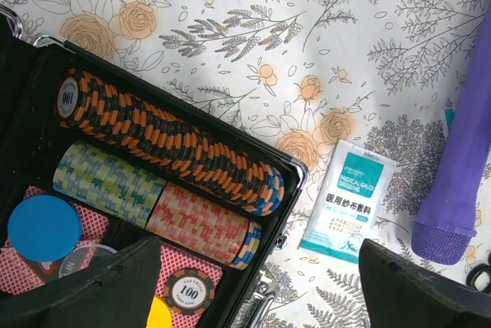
Input: If the purple handle @ (x=445, y=215) were shoved to the right across the picture, would it head toward the edge or the middle?
Output: The edge.
Input: Would an arrow drawn from the gripper pointing toward the purple handle @ (x=445, y=215) aim to the left or right?
Output: Right.
Input: If the robot turned its wrist camera as little as possible so that the white packet @ (x=362, y=171) ended up dead centre, would it turn right or left?
Output: Right.
Input: To bring the black case @ (x=7, y=142) to the middle of the view, should the image content be dragged left or right?
Output: Right.
